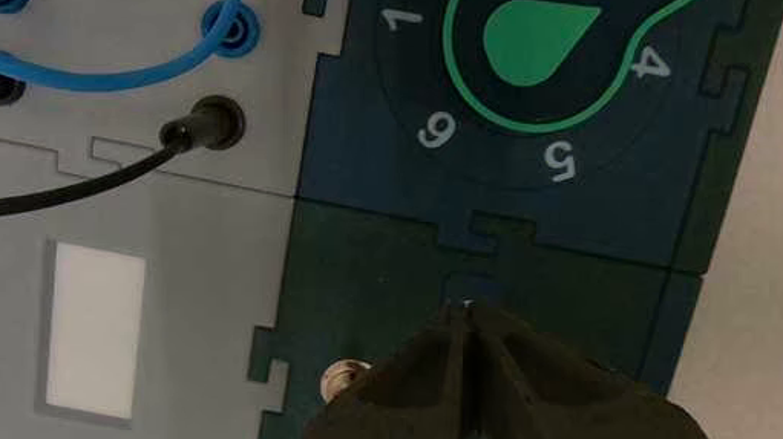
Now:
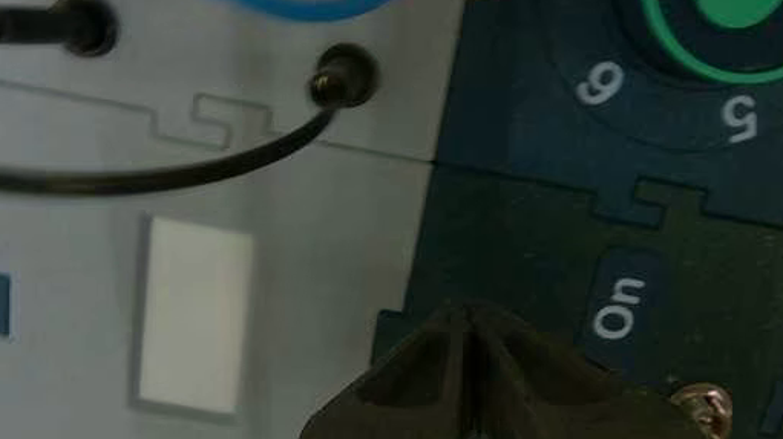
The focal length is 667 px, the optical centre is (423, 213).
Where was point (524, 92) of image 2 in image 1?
[371, 137]
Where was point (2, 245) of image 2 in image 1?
out of view
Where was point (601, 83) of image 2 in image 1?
[437, 130]
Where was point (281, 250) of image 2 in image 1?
[167, 272]
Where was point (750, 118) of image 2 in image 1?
[568, 161]
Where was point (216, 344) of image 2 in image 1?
[113, 356]
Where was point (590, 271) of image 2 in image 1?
[437, 294]
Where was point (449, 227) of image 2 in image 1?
[312, 253]
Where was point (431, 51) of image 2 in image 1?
[289, 102]
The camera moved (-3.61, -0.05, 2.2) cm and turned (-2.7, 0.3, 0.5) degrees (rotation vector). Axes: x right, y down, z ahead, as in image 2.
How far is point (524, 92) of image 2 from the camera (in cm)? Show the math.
In image 1: (371, 137)
Lens distortion: small
Corrected for the turn = (371, 137) rotated by (2.7, -0.3, -0.5) degrees = (366, 105)
Parallax in x = 366 - 524 = -158 px
Pixels from centre = 366 - 423 = -57 px
Depth = (focal length * move right - pixels from centre * move ahead) / parallax = (667 * (-3.61) - (-57) * 2.2) / (-158) = (-2407.87 - (-125.4)) / (-158) = -2282.47 / (-158) = 14.4 cm
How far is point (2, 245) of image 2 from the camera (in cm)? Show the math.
In image 1: out of view, so can't triangulate
Depth by eye ~ 15.5 cm
